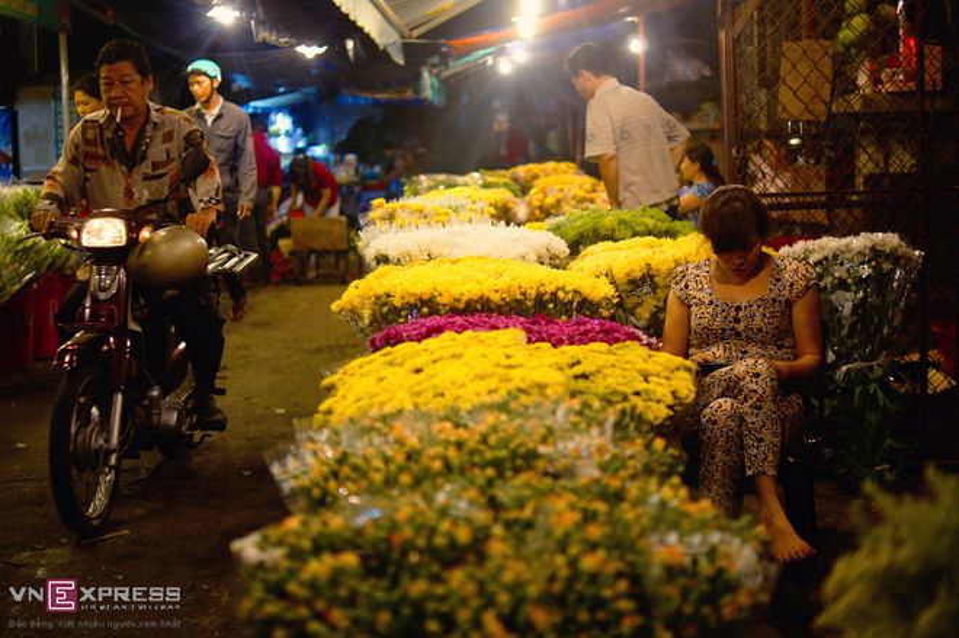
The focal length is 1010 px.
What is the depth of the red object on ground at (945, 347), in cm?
648.4
